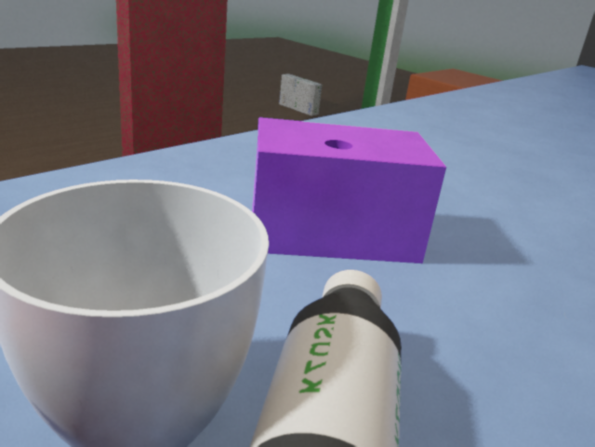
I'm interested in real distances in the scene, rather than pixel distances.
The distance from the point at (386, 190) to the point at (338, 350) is 6.3 inches.
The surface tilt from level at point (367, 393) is 24°.
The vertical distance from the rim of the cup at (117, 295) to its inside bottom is 3.3 inches.
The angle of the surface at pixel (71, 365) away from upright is 3°.
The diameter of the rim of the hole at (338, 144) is 0.7 inches.
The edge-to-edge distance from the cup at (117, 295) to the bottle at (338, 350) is 0.5 inches.
